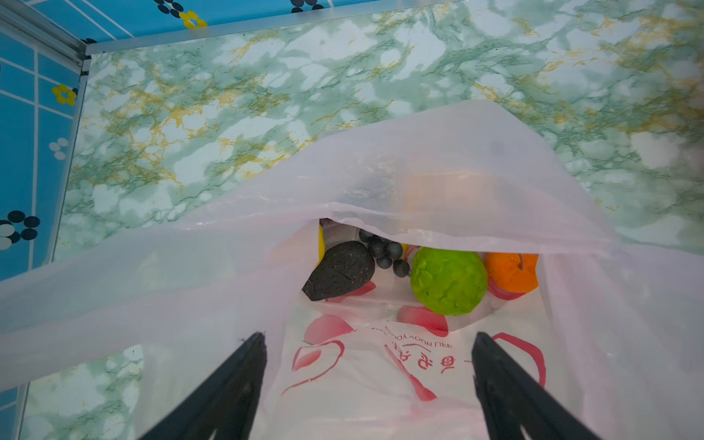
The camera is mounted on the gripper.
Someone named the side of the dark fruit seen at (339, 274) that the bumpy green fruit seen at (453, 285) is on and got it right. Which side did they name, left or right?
Right.
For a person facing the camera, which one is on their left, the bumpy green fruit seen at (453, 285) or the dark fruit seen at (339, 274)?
The bumpy green fruit.
